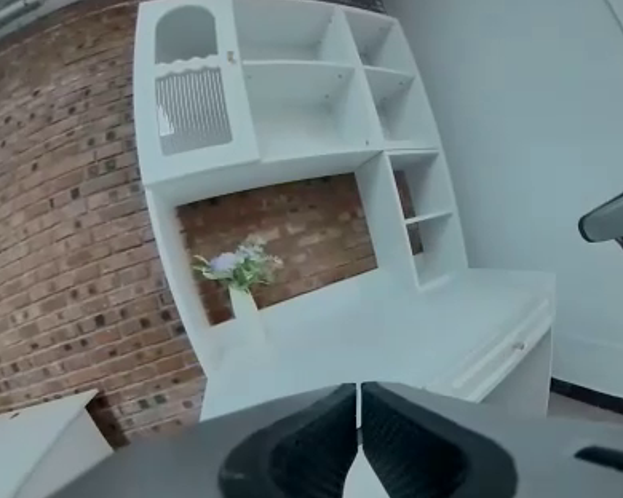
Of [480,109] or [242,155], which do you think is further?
[480,109]

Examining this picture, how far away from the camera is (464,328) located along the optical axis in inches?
19.07

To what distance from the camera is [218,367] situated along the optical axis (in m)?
0.647

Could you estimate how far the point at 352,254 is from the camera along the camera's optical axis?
1069mm

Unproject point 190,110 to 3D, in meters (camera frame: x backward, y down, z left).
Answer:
(-0.586, -0.366, 0.329)

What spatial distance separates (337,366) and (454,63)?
4.874 ft

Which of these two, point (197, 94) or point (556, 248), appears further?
point (556, 248)

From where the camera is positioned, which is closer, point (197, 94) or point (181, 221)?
point (197, 94)

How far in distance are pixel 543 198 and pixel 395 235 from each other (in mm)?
709

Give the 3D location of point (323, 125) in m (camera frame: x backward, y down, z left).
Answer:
(-0.977, -0.528, -0.039)

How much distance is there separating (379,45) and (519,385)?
1.654 metres

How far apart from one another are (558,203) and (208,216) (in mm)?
1405

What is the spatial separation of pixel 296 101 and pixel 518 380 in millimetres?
1431

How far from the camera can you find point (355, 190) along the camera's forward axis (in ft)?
3.565

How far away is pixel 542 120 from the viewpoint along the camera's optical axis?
66.0cm

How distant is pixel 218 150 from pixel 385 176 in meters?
0.535

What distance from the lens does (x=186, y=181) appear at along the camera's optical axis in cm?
62.1

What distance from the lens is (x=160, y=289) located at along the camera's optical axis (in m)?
0.845

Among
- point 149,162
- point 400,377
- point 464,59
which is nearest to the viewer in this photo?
point 400,377

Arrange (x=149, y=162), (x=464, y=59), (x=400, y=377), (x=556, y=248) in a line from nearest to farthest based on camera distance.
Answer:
(x=400, y=377)
(x=149, y=162)
(x=556, y=248)
(x=464, y=59)

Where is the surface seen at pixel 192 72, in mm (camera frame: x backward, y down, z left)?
(-583, -491, 346)

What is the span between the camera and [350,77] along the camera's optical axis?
0.795 metres

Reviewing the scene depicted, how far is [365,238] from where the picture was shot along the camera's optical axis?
3.584 feet
